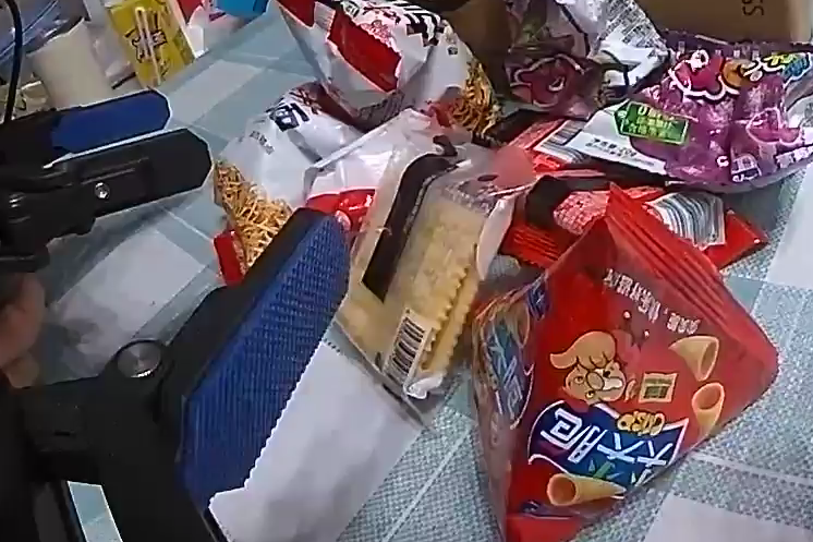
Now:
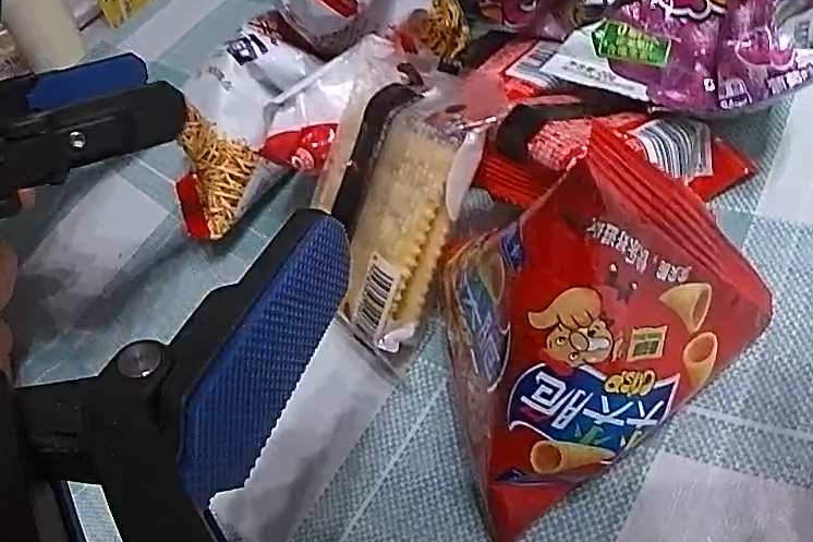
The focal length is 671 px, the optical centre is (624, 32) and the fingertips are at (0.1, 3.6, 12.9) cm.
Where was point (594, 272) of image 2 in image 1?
[610, 318]
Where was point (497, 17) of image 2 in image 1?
[526, 97]
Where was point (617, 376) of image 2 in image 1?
[629, 416]
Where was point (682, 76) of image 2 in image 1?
[698, 154]
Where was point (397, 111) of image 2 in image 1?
[432, 180]
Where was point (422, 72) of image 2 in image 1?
[456, 144]
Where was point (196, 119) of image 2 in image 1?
[237, 179]
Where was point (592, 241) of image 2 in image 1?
[608, 290]
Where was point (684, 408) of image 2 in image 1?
[693, 454]
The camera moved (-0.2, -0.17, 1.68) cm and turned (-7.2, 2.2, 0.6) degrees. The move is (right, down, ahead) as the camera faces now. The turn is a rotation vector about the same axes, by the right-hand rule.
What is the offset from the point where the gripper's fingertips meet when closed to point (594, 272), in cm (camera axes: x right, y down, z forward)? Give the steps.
Match in image 1: (610, 318)
Lens distortion: too large to triangulate
Depth ≈ 11.1 cm
Right of the camera = (x - centre x) · depth / focal length = (594 - 624) · 11.1 / 671 = -0.5 cm
Down from the camera = (y - centre y) · depth / focal length = (272 - 32) · 11.1 / 671 = 4.0 cm
Offset = (right, down, depth) - fingertips = (-0.5, 4.0, 11.1) - (0.1, 3.6, 12.9) = (-0.6, 0.4, -1.8) cm
Between the fingers? yes
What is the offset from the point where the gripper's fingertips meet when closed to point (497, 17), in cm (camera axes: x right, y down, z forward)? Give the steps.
Match in image 1: (526, 97)
Lens distortion: small
Corrected for the turn = (526, 97) rotated by (7.2, -2.2, -0.6) degrees = (500, 14)
Parallax in x = 500 - 497 = 3 px, too small to triangulate
Depth ≈ 24.3 cm
Right of the camera = (x - centre x) · depth / focal length = (497 - 624) · 24.3 / 671 = -4.6 cm
Down from the camera = (y - centre y) · depth / focal length = (17 - 32) · 24.3 / 671 = -0.5 cm
Offset = (right, down, depth) - fingertips = (-4.6, -0.5, 24.3) - (0.1, 3.6, 12.9) = (-4.7, -4.1, 11.4) cm
Between the fingers? no
